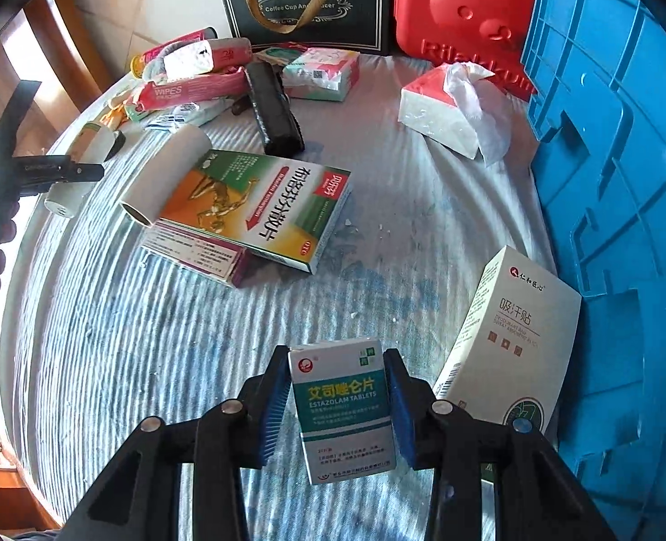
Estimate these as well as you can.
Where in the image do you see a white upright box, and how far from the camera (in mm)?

x=515, y=335, 131 mm

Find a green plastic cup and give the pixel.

no green plastic cup in this image

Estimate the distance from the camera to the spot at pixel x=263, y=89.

around 243 mm

